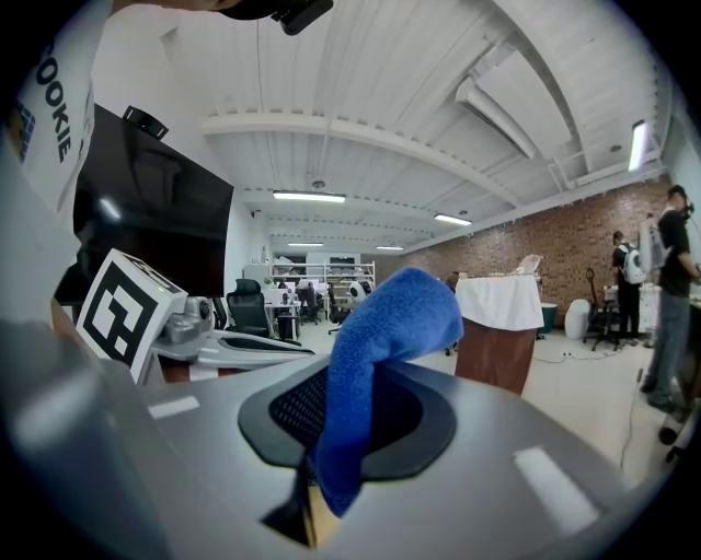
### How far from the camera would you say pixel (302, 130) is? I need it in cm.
The camera is 140.6 centimetres from pixel (302, 130).

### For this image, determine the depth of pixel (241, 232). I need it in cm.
That's 285.9 centimetres.

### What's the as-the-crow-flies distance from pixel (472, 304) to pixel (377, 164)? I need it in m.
Just about 2.413 metres.

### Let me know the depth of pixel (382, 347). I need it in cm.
Depth: 8.1 centimetres.

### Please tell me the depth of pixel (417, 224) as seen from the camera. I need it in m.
That's 4.428 metres.

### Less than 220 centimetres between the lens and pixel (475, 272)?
No

